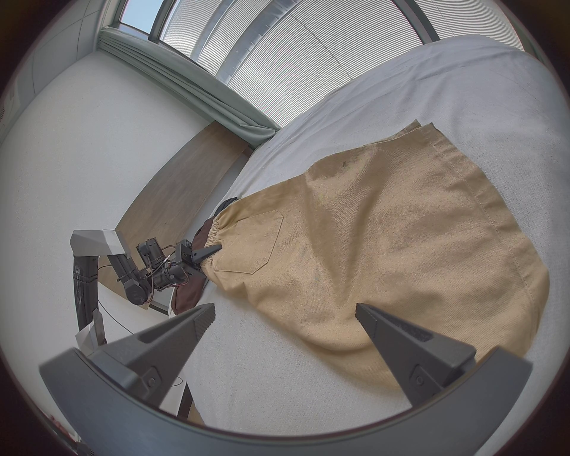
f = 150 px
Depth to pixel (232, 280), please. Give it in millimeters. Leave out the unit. 233
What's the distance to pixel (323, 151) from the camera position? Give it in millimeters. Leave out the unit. 326
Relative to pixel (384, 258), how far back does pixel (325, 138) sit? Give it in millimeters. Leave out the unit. 237
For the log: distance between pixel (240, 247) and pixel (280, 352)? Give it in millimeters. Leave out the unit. 187
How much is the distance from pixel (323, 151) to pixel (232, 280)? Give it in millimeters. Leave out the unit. 326
